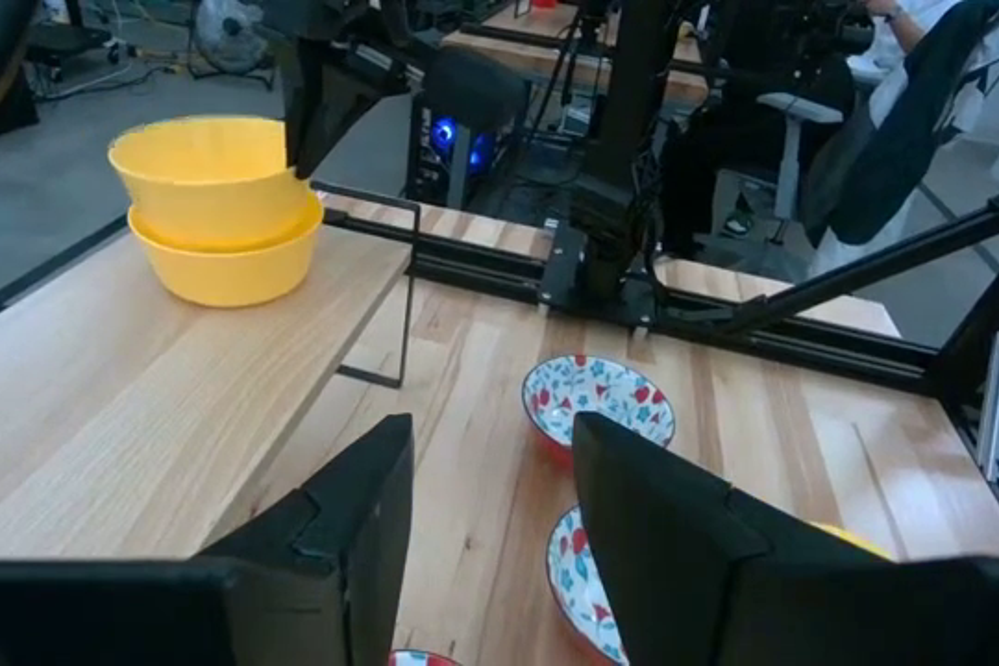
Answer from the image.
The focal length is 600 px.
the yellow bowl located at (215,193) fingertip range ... 28.0 centimeters
